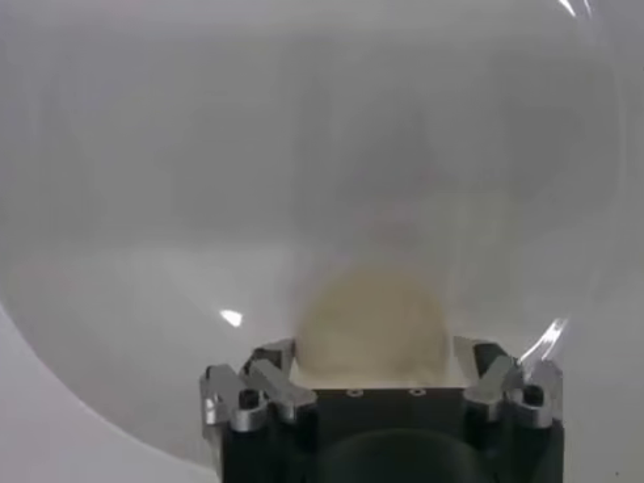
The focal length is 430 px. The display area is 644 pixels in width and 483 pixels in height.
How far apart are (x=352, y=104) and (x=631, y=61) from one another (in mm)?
162

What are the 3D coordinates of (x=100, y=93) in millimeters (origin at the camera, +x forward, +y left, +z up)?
(211, 103, 69)

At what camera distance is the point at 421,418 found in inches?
5.68

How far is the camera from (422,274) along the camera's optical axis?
233 millimetres

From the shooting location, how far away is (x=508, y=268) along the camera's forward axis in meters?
0.231

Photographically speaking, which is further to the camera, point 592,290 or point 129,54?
point 592,290

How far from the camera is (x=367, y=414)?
0.484 ft

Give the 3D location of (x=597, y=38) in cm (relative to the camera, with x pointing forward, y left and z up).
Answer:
(22.1, -14.8, 10.9)

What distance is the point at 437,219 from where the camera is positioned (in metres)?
0.229

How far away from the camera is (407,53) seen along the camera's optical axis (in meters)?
0.218

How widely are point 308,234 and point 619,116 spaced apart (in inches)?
7.31

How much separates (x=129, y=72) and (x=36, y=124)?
0.047m

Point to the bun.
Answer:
[373, 322]

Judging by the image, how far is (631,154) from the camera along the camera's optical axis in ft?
0.772

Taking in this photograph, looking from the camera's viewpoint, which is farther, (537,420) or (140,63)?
(140,63)

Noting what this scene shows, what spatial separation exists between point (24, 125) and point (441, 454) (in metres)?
0.221

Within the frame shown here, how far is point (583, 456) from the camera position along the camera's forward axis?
0.258 meters

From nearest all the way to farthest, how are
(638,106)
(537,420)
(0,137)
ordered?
(537,420) < (0,137) < (638,106)
